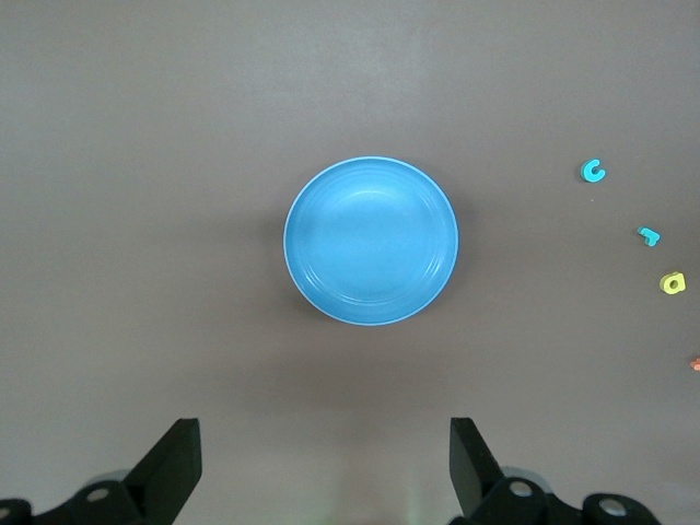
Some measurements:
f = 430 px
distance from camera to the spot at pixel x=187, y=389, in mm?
Roughly 564 millimeters.
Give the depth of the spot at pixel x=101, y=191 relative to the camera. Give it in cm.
48.5 centimeters from the camera.
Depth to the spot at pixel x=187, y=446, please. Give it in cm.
Roughly 13.9 centimeters.
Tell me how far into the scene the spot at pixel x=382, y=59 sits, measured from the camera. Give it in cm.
It's about 44.5 centimeters away.
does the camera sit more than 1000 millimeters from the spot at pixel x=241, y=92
no
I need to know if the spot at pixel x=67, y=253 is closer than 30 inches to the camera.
yes
